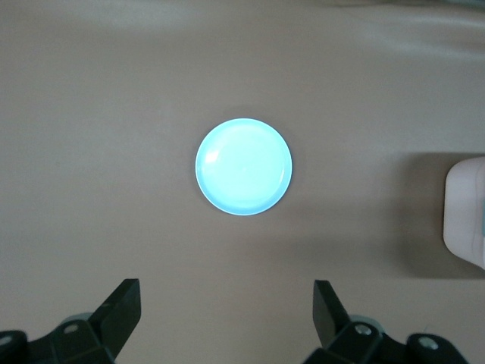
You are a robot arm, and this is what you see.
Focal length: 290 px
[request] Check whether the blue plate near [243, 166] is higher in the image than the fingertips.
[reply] yes
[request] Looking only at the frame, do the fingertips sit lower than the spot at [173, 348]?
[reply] no
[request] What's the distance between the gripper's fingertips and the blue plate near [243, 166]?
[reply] roughly 0.423 metres
